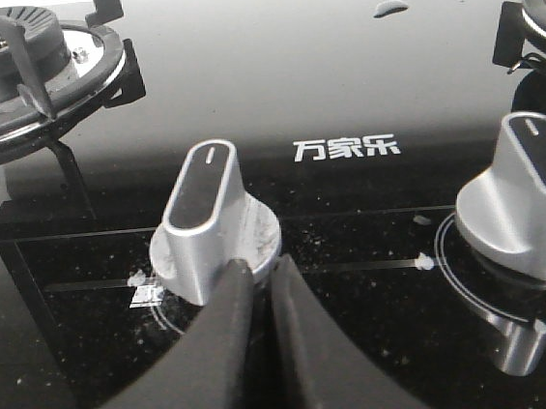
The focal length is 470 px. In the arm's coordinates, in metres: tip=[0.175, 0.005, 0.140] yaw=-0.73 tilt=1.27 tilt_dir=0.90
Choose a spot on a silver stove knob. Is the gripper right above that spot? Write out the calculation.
Silver stove knob: pixel (205, 220)
Spot straight below the gripper: (274, 364)
Offset right in the picture ≈ -0.013 m
Offset up in the picture ≈ 0.018 m
Picture right, in the arm's axes = (cos(yaw), sin(yaw)) = (cos(-0.73), sin(-0.73)) = (0.745, -0.667)
Picture up, in the arm's axes = (-sin(yaw), cos(yaw)) = (0.667, 0.745)
Move = offset right * picture right + offset up * picture up = -0.013 * (0.745, -0.667) + 0.018 * (0.667, 0.745) = (0.002, 0.022) m
New position = tip + move = (0.175, 0.005) + (0.002, 0.022) = (0.177, 0.027) m
Length of the move = sqrt(0.002^2 + 0.022^2) = 0.022 m
Lined up (within 0.02 m)? 0.022 >= 0.02, so no
